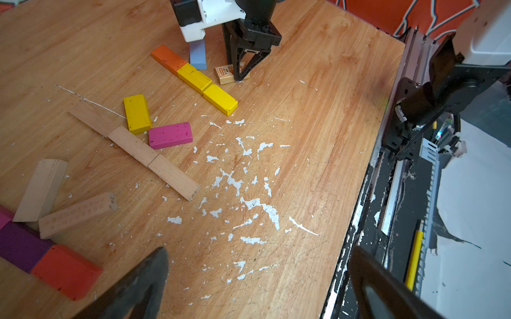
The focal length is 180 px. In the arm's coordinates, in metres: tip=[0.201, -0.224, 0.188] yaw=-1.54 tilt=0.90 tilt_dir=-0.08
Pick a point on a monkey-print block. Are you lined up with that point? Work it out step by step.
Monkey-print block: at (225, 74)
Spot straight below the gripper: (241, 245)
Error right in the picture ≈ -0.043 m
Error up in the picture ≈ 0.275 m
Picture right, in the arm's axes = (cos(yaw), sin(yaw)) = (cos(-1.54), sin(-1.54)) = (0.031, -1.000)
Picture up, in the arm's axes = (-sin(yaw), cos(yaw)) = (1.000, 0.031)
Move = error right * picture right + error up * picture up = -0.043 * (0.031, -1.000) + 0.275 * (1.000, 0.031) = (0.274, 0.052) m
New position = tip + move = (0.201, -0.224) + (0.274, 0.052) = (0.475, -0.172) m
Length of the move = sqrt(0.274^2 + 0.052^2) = 0.279 m
Lined up (within 0.02 m)? 0.279 >= 0.02, so no
